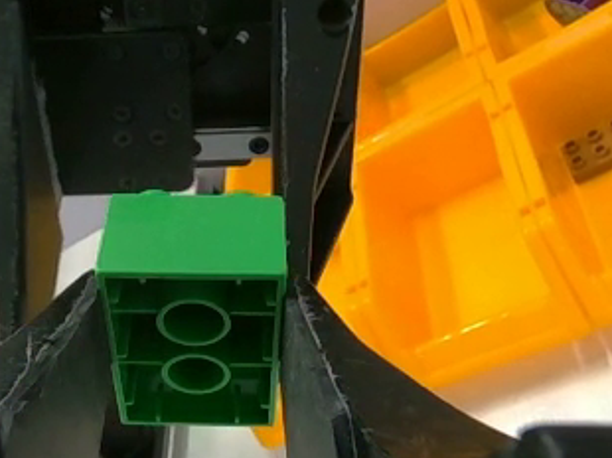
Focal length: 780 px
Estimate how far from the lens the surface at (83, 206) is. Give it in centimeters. Around 91.6 cm
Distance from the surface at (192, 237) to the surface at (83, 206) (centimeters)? Around 82.4 cm
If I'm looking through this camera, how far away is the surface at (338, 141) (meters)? Around 0.199 m
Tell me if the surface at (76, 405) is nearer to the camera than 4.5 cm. No
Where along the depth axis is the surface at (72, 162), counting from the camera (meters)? Around 0.210 m
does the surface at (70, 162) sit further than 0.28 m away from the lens No
